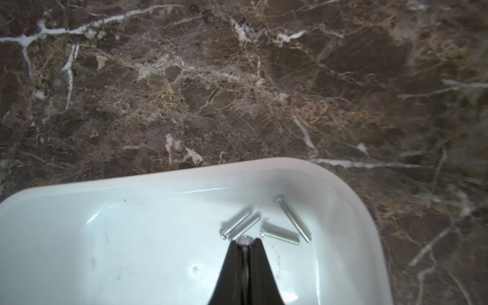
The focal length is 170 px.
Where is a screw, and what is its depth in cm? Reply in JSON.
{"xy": [244, 214], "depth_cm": 15.6}
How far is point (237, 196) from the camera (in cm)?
15.8
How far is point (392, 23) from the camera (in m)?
0.16
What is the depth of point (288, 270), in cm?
14.9
